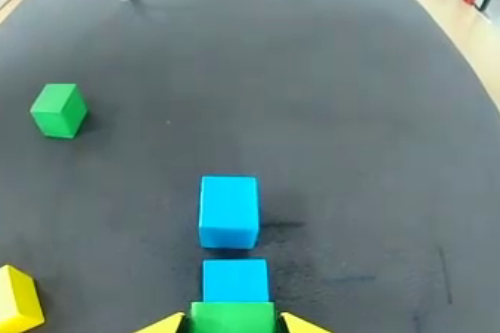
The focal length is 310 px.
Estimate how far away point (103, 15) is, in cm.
29.8
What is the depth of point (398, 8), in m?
0.363
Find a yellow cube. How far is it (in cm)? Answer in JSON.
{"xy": [6, 296], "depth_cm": 12.2}
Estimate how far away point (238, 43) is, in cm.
26.9
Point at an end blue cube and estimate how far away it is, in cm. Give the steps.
Location: (229, 221)
Opposite edges: (229, 176), (229, 248)
Apparent size = 248 − 176 = 72 px
True size ≈ 3.8 cm
Depth = focal length × true size ÷ apparent size = 310 × 3.8 ÷ 72 = 16.4 cm
